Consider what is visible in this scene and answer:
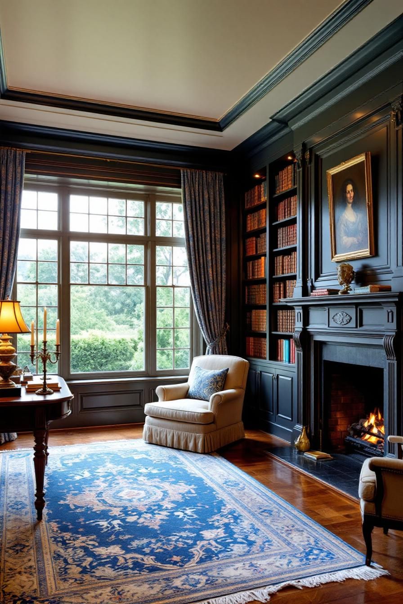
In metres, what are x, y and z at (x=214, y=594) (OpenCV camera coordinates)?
(0.06, 1.44, 2.34)

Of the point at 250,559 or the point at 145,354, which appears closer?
the point at 250,559

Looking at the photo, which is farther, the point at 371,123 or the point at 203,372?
the point at 203,372

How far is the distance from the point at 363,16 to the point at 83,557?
398 cm

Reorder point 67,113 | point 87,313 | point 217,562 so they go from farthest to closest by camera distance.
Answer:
1. point 87,313
2. point 67,113
3. point 217,562

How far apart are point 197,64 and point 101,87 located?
3.43 feet

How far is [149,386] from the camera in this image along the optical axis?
20.2 feet

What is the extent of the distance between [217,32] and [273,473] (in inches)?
145

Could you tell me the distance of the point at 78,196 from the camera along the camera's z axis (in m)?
6.04

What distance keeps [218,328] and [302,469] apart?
243 cm

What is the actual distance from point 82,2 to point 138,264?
334cm

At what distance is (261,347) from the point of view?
19.7 ft

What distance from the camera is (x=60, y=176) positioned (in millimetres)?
5762

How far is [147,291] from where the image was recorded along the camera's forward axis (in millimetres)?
6336

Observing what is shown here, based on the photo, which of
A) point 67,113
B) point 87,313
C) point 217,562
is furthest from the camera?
point 87,313

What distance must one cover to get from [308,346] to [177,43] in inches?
118

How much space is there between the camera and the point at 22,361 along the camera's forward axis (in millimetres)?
5688

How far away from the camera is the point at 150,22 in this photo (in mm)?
3643

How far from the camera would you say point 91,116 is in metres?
5.18

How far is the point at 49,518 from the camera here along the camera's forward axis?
10.6 feet

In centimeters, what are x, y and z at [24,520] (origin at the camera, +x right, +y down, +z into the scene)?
(-119, 147, 321)

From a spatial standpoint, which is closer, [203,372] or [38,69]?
[38,69]

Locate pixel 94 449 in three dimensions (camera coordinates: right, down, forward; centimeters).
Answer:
(-110, 152, 491)
